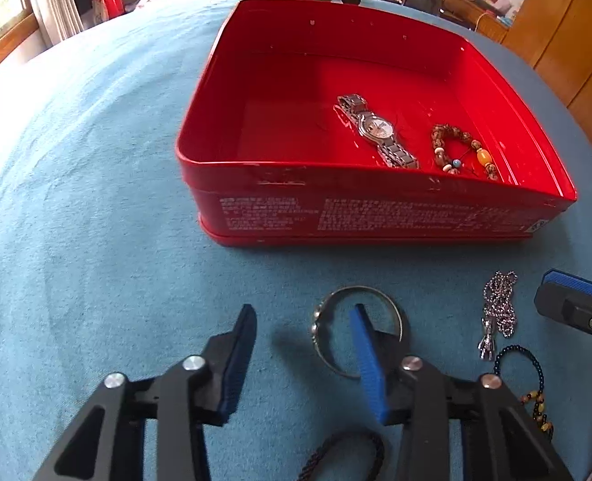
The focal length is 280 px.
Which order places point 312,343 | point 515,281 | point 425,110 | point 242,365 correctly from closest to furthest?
point 242,365 < point 312,343 < point 515,281 < point 425,110

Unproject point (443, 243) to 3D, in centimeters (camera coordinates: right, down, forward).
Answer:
(9.4, 0.2, 15.7)

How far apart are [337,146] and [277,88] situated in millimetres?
85

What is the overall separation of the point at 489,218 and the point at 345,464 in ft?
0.514

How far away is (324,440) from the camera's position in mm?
110

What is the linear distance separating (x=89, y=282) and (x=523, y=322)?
0.295m

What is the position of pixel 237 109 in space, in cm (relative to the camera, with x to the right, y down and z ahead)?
(-4.7, -10.3, 19.4)

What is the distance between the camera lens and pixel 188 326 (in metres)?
0.130

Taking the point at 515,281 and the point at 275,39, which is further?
the point at 275,39

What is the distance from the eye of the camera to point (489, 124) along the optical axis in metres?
0.208

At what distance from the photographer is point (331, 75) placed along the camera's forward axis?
232mm

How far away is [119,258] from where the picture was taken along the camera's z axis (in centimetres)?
14.0

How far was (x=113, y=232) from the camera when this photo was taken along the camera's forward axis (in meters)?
0.146

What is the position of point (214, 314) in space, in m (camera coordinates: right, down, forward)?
(-0.042, 0.038, 0.134)

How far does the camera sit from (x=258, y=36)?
0.221 m

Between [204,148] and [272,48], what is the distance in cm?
18.9

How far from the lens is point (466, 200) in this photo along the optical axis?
11.3 centimetres

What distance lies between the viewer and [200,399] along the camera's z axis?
6.5 cm

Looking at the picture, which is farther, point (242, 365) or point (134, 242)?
point (134, 242)

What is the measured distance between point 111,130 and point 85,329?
0.534ft

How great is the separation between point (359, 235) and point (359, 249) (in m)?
0.016

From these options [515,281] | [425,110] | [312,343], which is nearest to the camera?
[312,343]

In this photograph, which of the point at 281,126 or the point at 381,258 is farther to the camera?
the point at 281,126
